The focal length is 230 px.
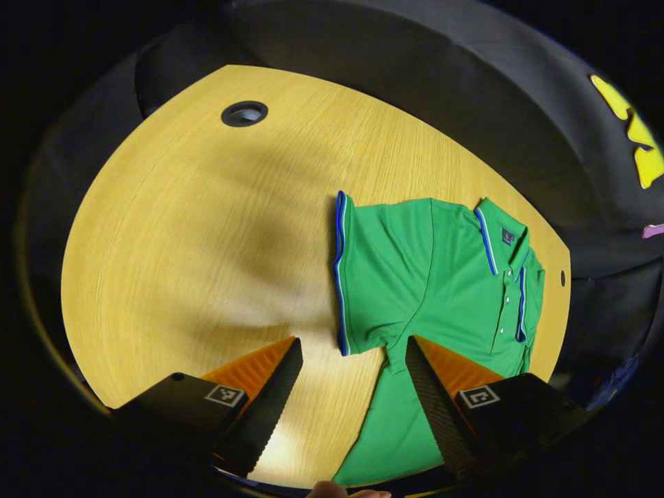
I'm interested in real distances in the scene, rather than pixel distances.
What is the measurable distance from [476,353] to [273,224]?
0.968 feet

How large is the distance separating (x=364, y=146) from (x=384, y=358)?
0.261 m

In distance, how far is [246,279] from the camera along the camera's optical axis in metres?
0.167

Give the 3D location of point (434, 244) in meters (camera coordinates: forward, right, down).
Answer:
(0.226, 0.112, -0.006)

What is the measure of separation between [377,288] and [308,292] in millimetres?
63

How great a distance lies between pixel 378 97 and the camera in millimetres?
264

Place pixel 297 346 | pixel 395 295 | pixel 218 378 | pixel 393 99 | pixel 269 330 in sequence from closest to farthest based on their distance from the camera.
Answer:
pixel 218 378 < pixel 297 346 < pixel 269 330 < pixel 395 295 < pixel 393 99

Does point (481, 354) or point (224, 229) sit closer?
point (224, 229)

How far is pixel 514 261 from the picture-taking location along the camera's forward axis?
26.4 centimetres

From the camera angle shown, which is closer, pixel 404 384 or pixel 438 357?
pixel 438 357

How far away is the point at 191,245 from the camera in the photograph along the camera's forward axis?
0.158m

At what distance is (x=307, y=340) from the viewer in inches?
6.63

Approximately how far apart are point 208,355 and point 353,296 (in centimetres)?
13.9

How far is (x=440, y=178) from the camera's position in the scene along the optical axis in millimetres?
262

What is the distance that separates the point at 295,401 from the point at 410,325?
13.9 centimetres

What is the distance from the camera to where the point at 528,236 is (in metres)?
0.289

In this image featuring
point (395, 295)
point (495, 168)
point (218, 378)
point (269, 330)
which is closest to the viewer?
point (218, 378)

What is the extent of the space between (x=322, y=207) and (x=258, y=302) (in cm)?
11.0

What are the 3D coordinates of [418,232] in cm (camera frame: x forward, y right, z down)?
(22.4, 9.2, -2.1)

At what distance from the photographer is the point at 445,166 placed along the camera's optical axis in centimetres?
27.3

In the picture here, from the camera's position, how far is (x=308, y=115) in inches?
8.76

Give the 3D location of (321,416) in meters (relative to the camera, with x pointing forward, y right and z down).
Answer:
(0.150, -0.017, 0.176)

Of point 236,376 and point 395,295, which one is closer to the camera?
point 236,376
